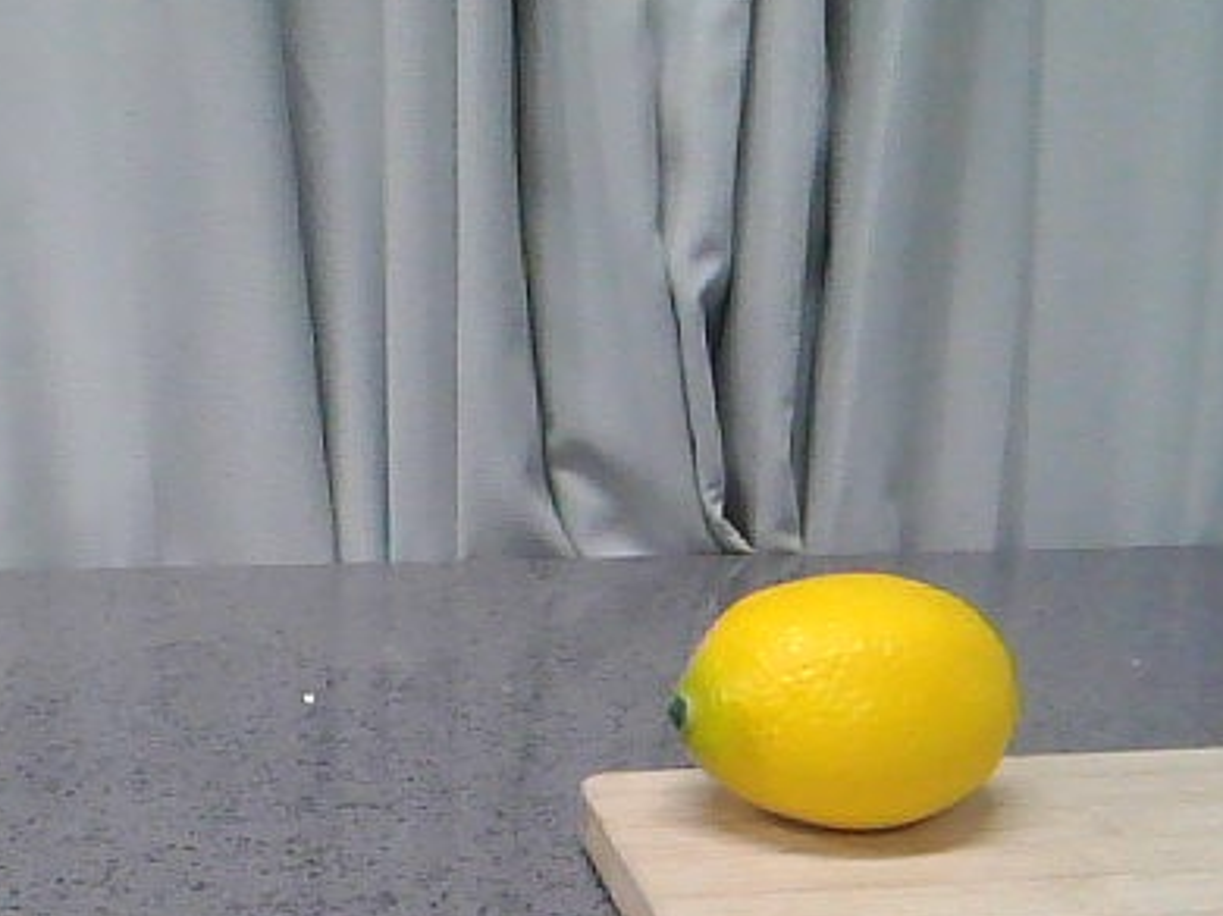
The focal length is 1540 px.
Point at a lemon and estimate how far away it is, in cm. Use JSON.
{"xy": [851, 697], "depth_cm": 36.7}
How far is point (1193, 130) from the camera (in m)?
0.746
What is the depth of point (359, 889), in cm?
40.9
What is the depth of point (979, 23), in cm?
72.4
